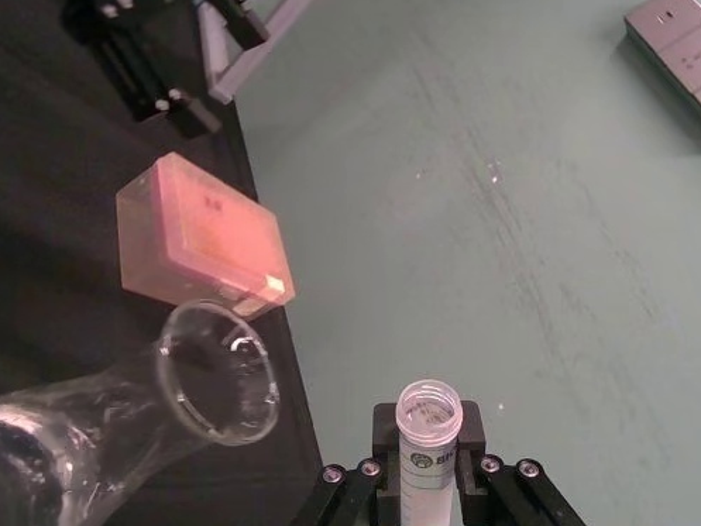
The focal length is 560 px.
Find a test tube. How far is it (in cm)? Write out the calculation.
Position in the image: (429, 411)
Edge pixels: (399, 455), (454, 455)
Apparent size = 454 - 399 = 55 px
True size ≈ 1.4 cm
Distance from the camera = focal length · true size / apparent size = 560 · 1.4 / 55 = 14.3 cm
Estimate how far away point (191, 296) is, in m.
0.379
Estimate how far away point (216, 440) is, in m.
0.149
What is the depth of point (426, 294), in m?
0.826
